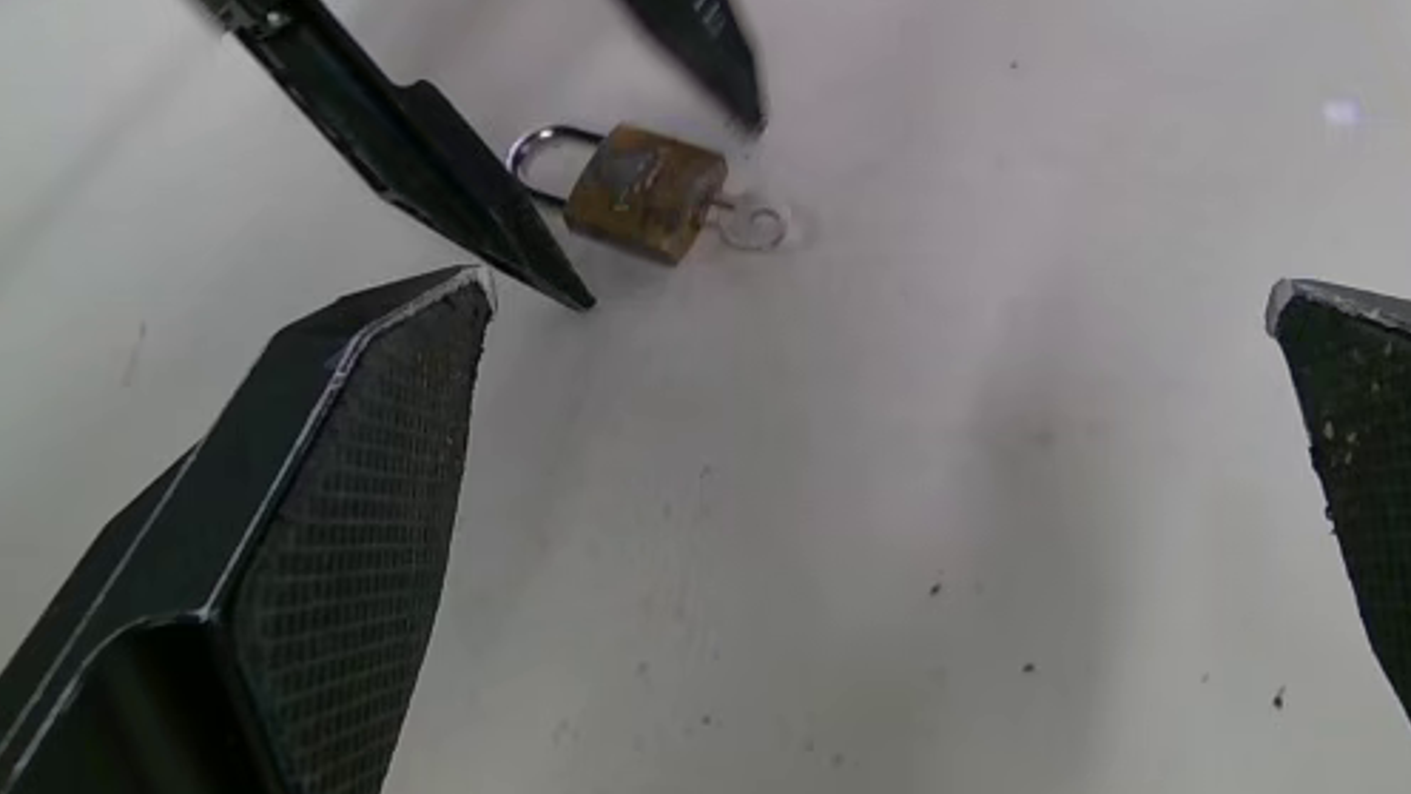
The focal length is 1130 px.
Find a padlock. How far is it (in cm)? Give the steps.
Pixel: (644, 200)
Endpoints: (514, 149), (784, 239)
Apparent size = √((784 - 514)² + (239 - 149)²) = 285 px
Actual size ≈ 5.5 cm
Depth = focal length × actual size / apparent size = 1130 × 5.5 / 285 = 21.8 cm
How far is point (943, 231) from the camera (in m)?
0.193
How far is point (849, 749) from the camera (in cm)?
14.9
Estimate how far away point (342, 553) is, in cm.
7.0
